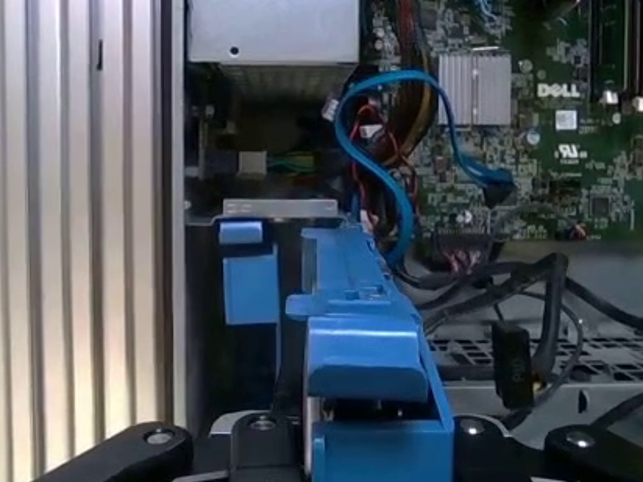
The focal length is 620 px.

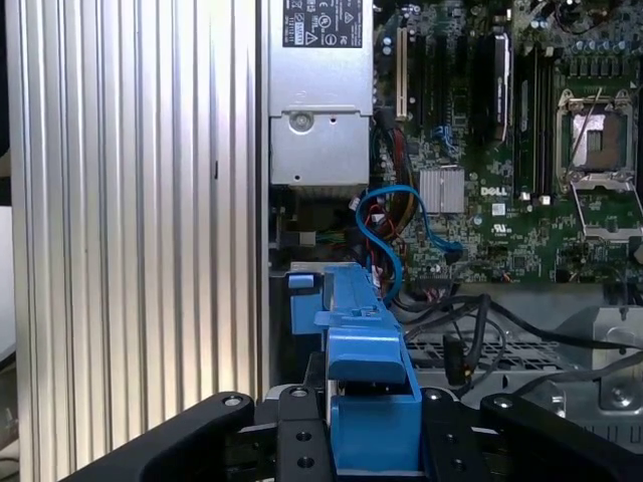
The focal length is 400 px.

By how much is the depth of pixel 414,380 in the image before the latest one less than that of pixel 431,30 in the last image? 0.275 m
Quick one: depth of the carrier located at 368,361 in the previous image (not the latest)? 0.110 m
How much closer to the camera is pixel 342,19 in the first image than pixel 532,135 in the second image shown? 0.150 m
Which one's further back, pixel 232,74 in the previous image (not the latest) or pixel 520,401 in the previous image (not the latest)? pixel 232,74 in the previous image (not the latest)
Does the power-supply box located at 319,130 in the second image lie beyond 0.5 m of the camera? no
